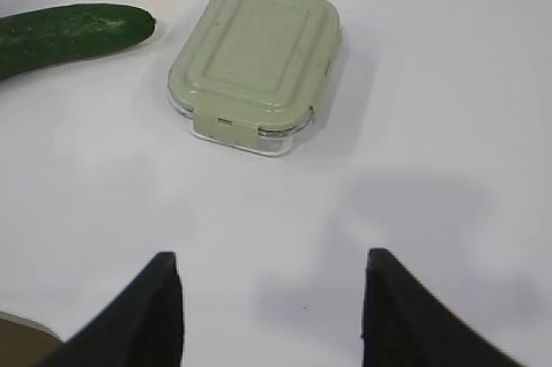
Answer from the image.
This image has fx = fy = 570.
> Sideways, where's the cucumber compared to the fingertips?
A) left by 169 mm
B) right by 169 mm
A) left by 169 mm
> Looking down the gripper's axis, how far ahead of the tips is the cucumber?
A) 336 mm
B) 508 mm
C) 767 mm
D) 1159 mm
A) 336 mm
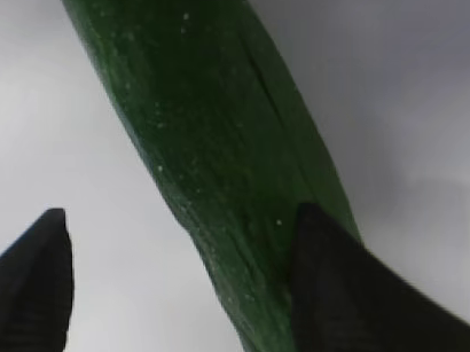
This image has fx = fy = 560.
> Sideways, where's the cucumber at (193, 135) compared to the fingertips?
right by 3 mm
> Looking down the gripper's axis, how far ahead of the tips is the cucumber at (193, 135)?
6 mm
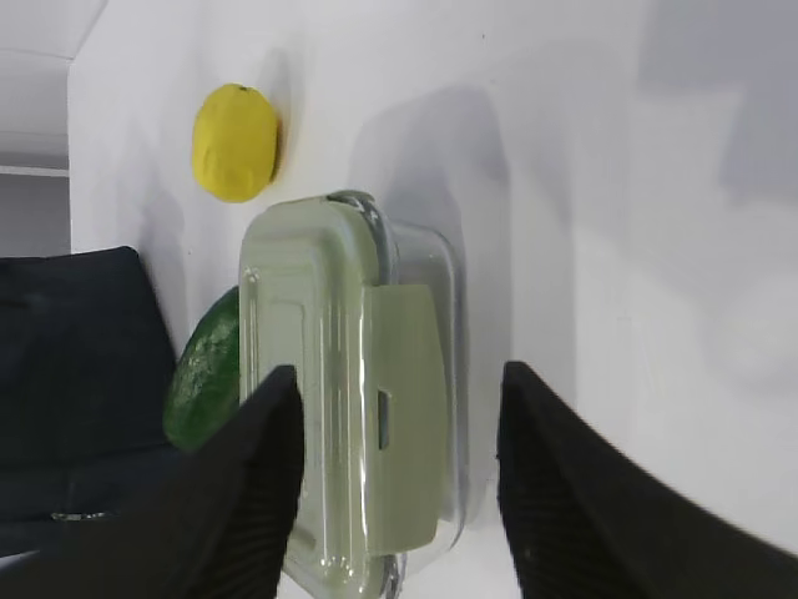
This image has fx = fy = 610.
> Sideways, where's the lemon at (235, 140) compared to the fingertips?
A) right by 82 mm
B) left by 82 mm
B) left by 82 mm
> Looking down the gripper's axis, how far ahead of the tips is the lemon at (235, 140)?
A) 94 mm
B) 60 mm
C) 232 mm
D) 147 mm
C) 232 mm
